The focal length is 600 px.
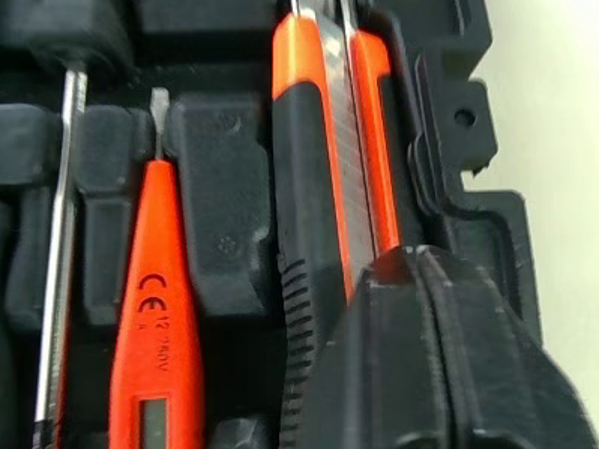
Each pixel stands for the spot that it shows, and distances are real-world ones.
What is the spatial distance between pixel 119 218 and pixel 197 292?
0.91 inches

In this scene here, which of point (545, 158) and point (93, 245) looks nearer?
point (93, 245)

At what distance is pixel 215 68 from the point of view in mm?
156

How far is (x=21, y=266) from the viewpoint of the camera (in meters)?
0.128

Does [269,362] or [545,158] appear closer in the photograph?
[269,362]

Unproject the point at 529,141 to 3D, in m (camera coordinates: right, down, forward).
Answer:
(0.064, -0.023, 0.159)

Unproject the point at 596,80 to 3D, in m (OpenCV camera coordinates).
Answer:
(0.087, -0.043, 0.165)

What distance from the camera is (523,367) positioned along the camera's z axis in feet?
0.208

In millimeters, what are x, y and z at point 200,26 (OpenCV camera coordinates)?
(-24, -48, 148)

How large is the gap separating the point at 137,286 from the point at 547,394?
8.7 centimetres

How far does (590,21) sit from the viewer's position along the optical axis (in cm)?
17.2

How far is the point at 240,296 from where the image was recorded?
0.125 metres

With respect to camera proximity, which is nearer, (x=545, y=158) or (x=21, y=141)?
(x=21, y=141)

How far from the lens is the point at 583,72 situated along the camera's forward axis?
166 millimetres

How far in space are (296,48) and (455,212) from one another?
0.051 meters

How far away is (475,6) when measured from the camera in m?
0.137

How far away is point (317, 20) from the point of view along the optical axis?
0.141m

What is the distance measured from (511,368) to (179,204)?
8.7 centimetres

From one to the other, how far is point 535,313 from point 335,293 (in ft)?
0.133

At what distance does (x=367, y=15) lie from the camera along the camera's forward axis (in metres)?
0.146

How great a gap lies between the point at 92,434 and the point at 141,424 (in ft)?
0.043
